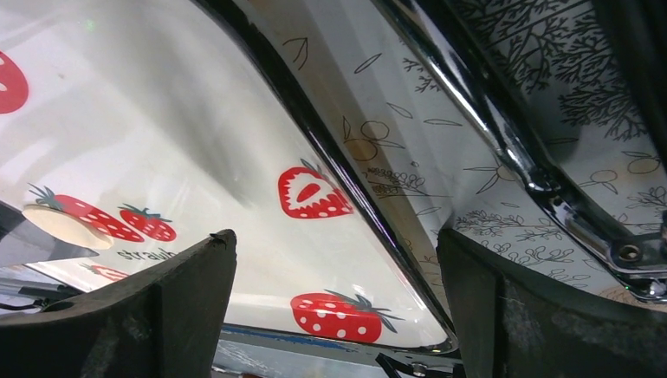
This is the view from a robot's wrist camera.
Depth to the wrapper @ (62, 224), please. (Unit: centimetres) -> About 24.2 centimetres.
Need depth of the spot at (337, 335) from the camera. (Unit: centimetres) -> About 27.1 centimetres.
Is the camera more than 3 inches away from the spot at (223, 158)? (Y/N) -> Y.
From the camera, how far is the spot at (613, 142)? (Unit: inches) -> About 3.6 inches.
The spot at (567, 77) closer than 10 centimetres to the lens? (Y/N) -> Y.
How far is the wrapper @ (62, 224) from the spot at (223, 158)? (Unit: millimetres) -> About 174 millimetres.
